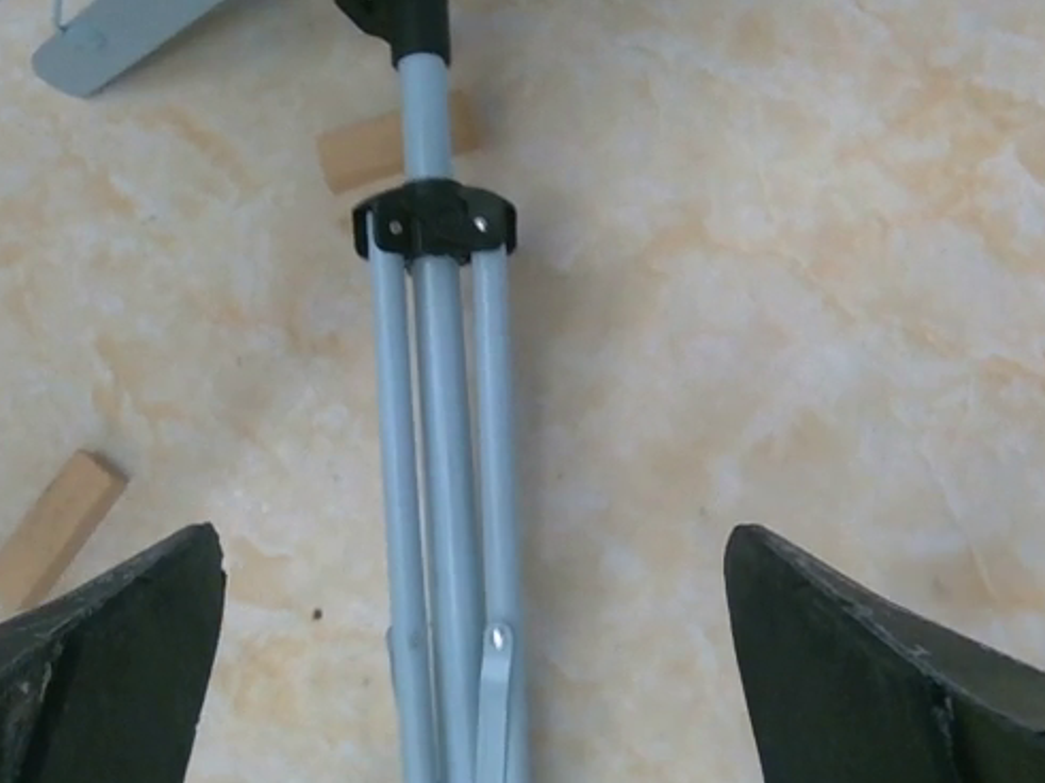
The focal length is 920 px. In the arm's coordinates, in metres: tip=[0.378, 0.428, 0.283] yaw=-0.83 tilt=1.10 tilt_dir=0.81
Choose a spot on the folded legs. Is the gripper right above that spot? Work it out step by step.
Folded legs: at (450, 471)
Spot straight below the gripper: (555, 594)
Offset right in the image ≈ -0.037 m
Offset up in the image ≈ 0.043 m
Image right, in the arm's axes = (cos(yaw), sin(yaw)) = (cos(-0.83), sin(-0.83)) = (0.675, -0.738)
Image up, in the arm's axes = (-sin(yaw), cos(yaw)) = (0.738, 0.675)
Move = offset right × image right + offset up × image up = -0.037 × (0.675, -0.738) + 0.043 × (0.738, 0.675) = (0.007, 0.056) m
Goal = tip + move = (0.378, 0.428) + (0.007, 0.056) = (0.385, 0.484) m
Distance to move = √(0.007² + 0.056²) = 0.056 m
Lined up (within 0.02 m)? 0.056 ≥ 0.02, so no
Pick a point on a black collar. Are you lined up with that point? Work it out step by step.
Black collar: at (439, 224)
Spot straight below the gripper: (555, 594)
Offset right in the image ≈ -0.038 m
Offset up in the image ≈ 0.131 m
Image right, in the arm's axes = (cos(yaw), sin(yaw)) = (cos(-0.83), sin(-0.83)) = (0.675, -0.738)
Image up, in the arm's axes = (-sin(yaw), cos(yaw)) = (0.738, 0.675)
Move = offset right × image right + offset up × image up = -0.038 × (0.675, -0.738) + 0.131 × (0.738, 0.675) = (0.071, 0.116) m
Goal = tip + move = (0.378, 0.428) + (0.071, 0.116) = (0.449, 0.544) m
Distance to move = √(0.071² + 0.116²) = 0.136 m
Lined up (within 0.02 m)? 0.136 ≥ 0.02, so no
